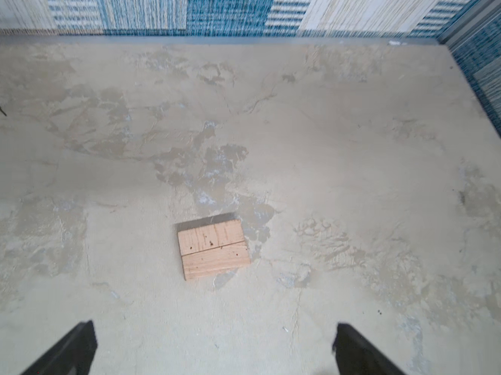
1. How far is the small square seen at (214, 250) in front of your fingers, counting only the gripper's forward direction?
about 15.6 cm
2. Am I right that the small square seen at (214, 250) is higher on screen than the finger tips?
yes
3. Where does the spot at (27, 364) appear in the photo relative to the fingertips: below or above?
below
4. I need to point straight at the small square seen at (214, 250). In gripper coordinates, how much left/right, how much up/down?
right by 0.2 cm, then down by 11.6 cm
